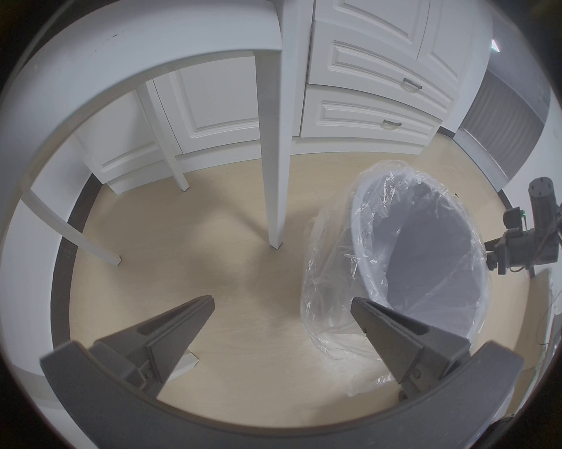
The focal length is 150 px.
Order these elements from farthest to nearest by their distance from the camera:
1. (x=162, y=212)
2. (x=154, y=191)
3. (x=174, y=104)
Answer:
(x=154, y=191)
(x=162, y=212)
(x=174, y=104)

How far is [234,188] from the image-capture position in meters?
0.46

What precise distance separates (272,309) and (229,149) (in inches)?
19.69

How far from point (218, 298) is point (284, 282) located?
150 millimetres

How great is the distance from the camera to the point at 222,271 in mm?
331

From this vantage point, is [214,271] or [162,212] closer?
[214,271]

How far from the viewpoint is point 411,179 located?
17.3 centimetres

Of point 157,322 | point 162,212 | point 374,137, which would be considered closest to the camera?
point 157,322

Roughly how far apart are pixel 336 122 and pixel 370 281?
546mm

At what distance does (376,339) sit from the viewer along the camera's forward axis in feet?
0.20

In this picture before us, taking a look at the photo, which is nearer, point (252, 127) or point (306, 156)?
point (252, 127)

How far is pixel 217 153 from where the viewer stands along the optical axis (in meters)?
0.48

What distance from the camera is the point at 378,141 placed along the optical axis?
550 mm

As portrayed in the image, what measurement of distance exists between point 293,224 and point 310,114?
0.36 metres

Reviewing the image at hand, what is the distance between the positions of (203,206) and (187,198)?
7.8 cm

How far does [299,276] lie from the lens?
0.33m

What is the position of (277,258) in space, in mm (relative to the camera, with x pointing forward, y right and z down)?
(352, -7, 79)

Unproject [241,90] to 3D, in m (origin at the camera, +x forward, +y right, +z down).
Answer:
(0.312, -0.103, -0.358)

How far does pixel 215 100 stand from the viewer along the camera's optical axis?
0.32 metres

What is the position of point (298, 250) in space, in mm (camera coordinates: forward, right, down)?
(364, 43, 61)

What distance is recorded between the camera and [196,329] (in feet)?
0.23

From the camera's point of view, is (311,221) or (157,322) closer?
(157,322)

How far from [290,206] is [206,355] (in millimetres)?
422
